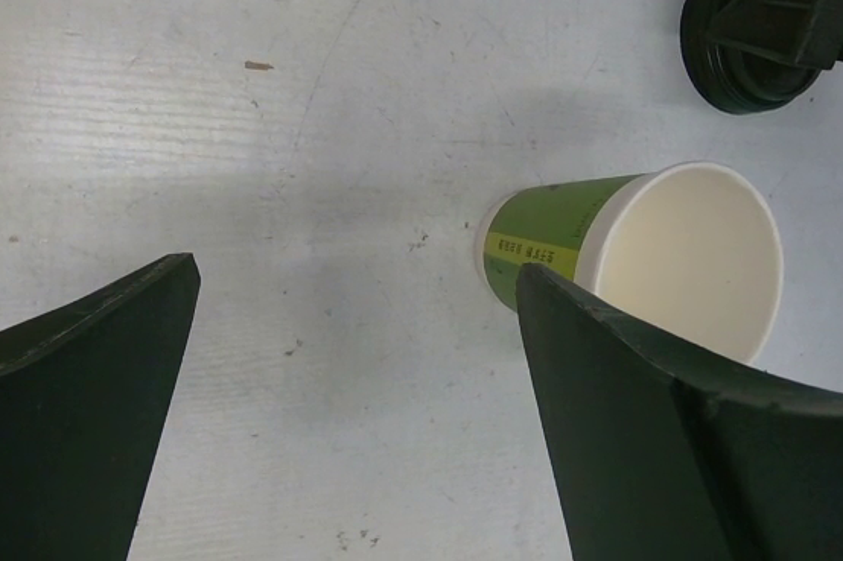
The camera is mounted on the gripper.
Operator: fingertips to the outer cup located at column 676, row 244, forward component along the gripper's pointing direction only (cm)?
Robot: 6.4 cm along the approach axis.
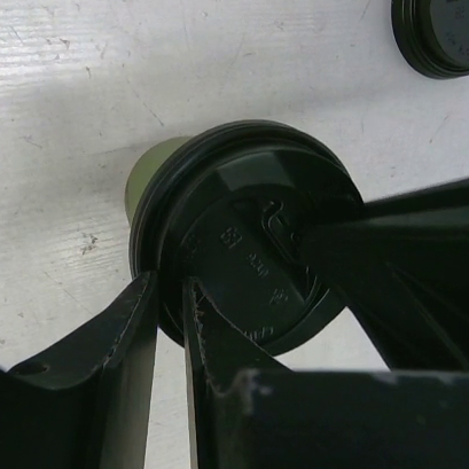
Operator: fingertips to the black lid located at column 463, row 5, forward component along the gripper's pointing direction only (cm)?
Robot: 19.1 cm along the approach axis.
